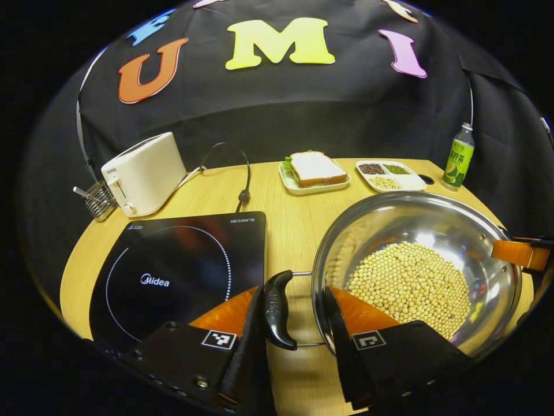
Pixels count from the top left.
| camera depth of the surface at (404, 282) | 15.5 centimeters |
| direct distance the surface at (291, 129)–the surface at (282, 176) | 25.2 centimeters |
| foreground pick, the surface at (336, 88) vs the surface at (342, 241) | The surface at (342, 241) |
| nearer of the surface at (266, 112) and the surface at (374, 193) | The surface at (374, 193) |
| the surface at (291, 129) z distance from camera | 53.7 centimeters |
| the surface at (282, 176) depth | 39.6 centimeters |
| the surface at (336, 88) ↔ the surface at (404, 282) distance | 60.5 centimeters |
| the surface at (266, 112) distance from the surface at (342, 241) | 50.4 centimeters |
